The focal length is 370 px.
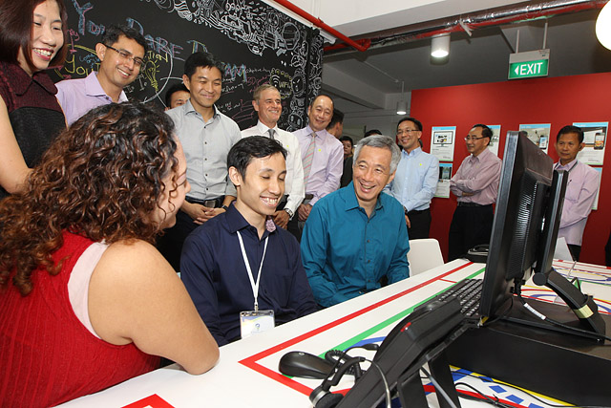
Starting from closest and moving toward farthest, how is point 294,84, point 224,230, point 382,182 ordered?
point 224,230 < point 382,182 < point 294,84

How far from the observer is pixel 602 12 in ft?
9.22

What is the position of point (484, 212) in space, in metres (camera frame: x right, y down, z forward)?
(2.29, 0.11, 4.76)

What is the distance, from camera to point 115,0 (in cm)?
271

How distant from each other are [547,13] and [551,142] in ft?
5.91

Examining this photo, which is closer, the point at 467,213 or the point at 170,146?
the point at 170,146

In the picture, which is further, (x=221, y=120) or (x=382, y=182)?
(x=221, y=120)

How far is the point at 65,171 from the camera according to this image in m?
0.81

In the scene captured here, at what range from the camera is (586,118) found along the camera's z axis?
189 inches

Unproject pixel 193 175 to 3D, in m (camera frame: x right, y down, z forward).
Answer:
(-0.82, -0.21, 2.71)

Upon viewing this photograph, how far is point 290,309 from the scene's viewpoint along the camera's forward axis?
5.34 feet

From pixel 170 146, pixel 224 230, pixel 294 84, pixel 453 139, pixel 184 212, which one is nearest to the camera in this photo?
pixel 170 146

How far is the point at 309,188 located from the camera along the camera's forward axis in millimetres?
3904

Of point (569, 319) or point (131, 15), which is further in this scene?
point (131, 15)

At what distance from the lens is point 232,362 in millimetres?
936

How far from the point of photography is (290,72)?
4355mm

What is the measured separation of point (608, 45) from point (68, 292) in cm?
377

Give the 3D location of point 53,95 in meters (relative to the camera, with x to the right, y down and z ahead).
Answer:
(-1.06, -0.46, 1.57)

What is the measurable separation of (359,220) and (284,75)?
278 centimetres

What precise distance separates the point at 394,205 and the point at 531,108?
13.6ft

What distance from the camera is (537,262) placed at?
3.42ft

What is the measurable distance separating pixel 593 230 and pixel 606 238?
6.4 inches

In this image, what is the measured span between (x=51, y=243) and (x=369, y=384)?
26.4 inches
